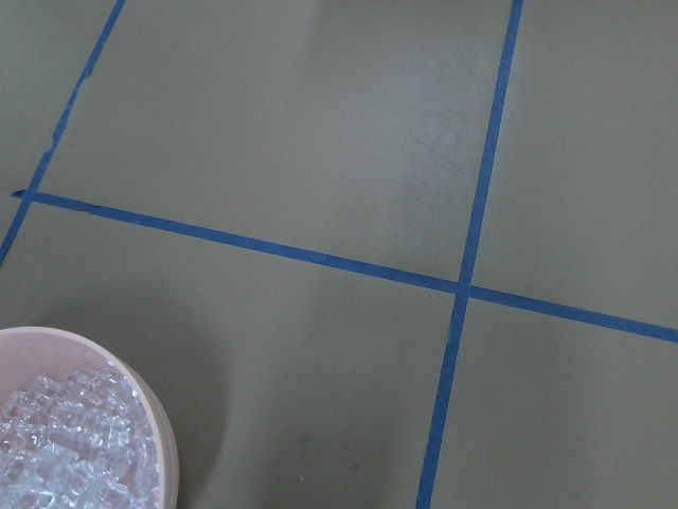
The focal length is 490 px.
I need the actual distance from point (491, 449) to point (487, 378), not the on-screen one. [millimeters] Roughly is fine. Just the number.
51

I need the actual distance from point (599, 299) to point (245, 235), not the on-screen one. [millimeters] Roughly is fine. Just the number.
294

I need the actual distance from point (123, 343) to point (179, 203), not the on-screen one. [millimeters] Roughly is fine. Just the number.
129

How far does point (84, 387) lie from the point of view of this shot? [millimeters] Roughly is fine. Just the number.
363

Which object has the greater depth, point (491, 449) or point (179, 203)?
point (179, 203)

Say the depth of point (123, 343). [millimeters] Roughly is fine. Just the number.
406

What's the depth to point (245, 235)? [millimeters] Roughly is fine. Just the number.
426

What's the depth of point (599, 299) in this frame? [millimeters] Roughly is fine. Just the number.
385

